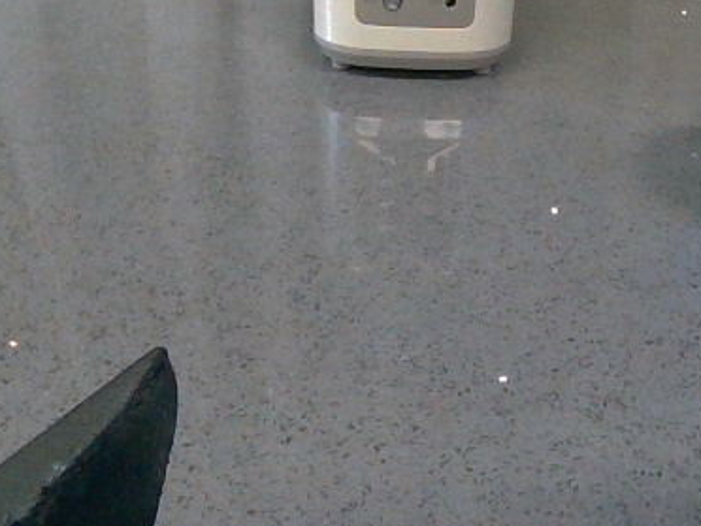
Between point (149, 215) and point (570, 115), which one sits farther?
point (570, 115)

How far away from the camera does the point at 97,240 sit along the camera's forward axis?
0.397 m

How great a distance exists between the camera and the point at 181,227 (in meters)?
0.408

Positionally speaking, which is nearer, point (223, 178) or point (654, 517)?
point (654, 517)

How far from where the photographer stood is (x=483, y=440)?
289 millimetres

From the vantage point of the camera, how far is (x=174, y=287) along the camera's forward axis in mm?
366

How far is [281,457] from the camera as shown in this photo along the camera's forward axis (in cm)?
28.4

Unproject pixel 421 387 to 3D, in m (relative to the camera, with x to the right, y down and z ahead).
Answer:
(0.029, 0.051, 0.311)

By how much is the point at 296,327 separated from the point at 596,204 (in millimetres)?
193

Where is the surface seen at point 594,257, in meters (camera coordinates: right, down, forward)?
(0.127, -0.003, 0.382)

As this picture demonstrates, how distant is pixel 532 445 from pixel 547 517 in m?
0.031

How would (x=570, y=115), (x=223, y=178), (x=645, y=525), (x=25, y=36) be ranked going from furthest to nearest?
(x=25, y=36), (x=570, y=115), (x=223, y=178), (x=645, y=525)

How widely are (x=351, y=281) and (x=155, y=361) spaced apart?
0.890 ft

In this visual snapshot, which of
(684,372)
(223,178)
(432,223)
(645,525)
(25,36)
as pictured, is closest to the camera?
(645,525)

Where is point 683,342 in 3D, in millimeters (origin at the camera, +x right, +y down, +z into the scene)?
(150, 36, 330)

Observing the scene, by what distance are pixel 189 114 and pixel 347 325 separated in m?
0.245

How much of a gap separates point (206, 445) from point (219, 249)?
12.6cm

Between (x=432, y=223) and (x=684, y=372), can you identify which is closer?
(x=684, y=372)

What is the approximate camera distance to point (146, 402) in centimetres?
9.3

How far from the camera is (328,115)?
0.516 metres

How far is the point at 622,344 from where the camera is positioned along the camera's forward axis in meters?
0.330

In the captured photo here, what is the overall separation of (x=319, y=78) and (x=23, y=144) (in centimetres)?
21.0

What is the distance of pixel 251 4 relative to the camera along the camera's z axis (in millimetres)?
715
